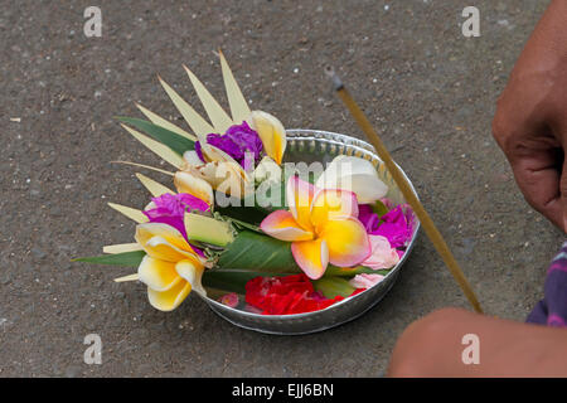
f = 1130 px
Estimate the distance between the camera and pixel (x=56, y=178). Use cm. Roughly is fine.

About 98 centimeters

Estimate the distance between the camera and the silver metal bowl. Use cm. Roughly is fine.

About 81 centimeters

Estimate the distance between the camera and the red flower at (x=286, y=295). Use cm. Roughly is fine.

About 81 centimeters

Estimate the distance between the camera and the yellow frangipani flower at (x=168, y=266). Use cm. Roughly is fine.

About 80 centimeters

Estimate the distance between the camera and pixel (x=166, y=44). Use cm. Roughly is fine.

About 109 centimeters

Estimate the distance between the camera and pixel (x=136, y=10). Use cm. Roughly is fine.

About 112 centimeters

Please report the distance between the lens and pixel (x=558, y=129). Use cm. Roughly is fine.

About 74 centimeters

